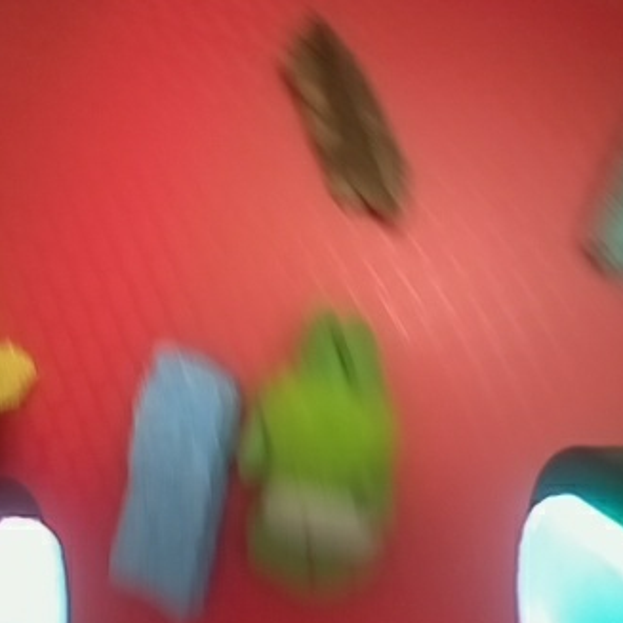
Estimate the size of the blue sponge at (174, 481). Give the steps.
True span ≈ 7.3 cm
Edges: (153, 601), (198, 356)
Apparent span = √((198 − 153)² + (601 − 356)²) = 249 px
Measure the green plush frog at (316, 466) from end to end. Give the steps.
True span ≈ 7.6 cm
Edges: (316, 317), (316, 593)
Apparent span = 593 − 317 = 276 px
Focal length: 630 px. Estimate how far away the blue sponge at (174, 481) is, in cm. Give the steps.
Depth = focal length × true span / apparent span = 630 × 7.3 / 249 = 18.5 cm
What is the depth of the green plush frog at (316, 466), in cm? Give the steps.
Depth = focal length × true span / apparent span = 630 × 7.6 / 276 = 17.3 cm
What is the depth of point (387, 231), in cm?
20.7
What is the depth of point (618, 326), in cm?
19.8
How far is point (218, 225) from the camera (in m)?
0.212
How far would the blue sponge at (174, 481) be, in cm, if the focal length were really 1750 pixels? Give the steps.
Depth = focal length × true span / apparent span = 1750 × 7.3 / 249 = 51.3 cm
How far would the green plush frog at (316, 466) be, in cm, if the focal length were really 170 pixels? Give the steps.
Depth = focal length × true span / apparent span = 170 × 7.6 / 276 = 4.7 cm
